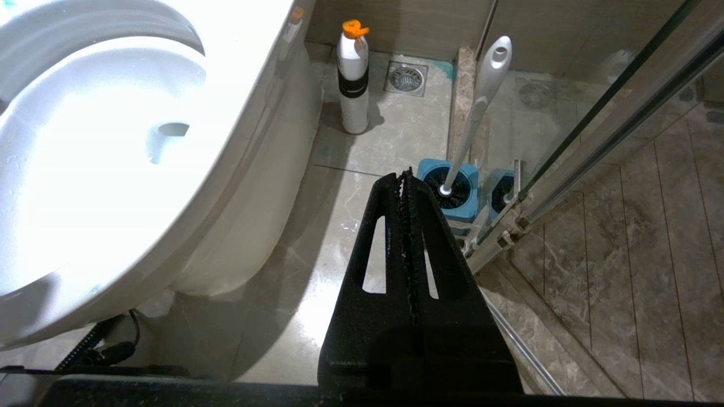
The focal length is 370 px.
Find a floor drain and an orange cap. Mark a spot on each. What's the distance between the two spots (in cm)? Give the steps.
Floor drain: pixel (405, 78), depth ~ 89.2 cm
Orange cap: pixel (352, 29), depth ~ 58.6 cm
Difference in the image plane ~ 12.5 cm
Depth difference = 89.2 - 58.6 = 30.6 cm
Distance = sqrt(difference in the image plane**2 + depth difference**2) = sqrt(12.5**2 + 30.6**2) = 33.1 cm
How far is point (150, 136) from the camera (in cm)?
57.7
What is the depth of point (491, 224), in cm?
48.8
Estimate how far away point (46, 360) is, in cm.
64.2
